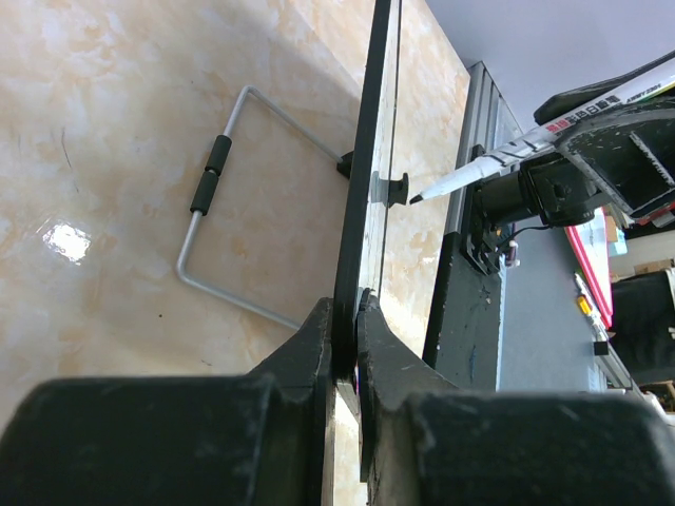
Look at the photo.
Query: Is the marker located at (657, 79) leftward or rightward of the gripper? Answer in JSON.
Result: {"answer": "right"}
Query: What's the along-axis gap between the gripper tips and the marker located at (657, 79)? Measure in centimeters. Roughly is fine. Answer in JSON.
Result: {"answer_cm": 8}
